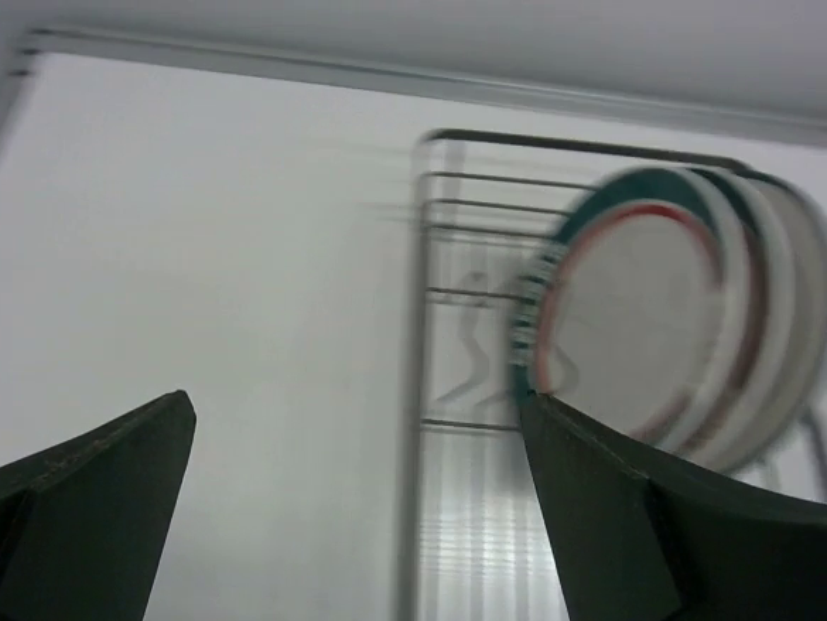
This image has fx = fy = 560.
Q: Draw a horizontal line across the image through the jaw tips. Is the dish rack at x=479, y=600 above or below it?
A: below
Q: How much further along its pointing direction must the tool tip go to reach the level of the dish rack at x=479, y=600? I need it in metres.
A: 0.024 metres
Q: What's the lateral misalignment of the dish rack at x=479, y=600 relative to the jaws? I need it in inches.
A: right by 3.0 inches
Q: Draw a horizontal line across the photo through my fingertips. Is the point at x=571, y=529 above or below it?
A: below
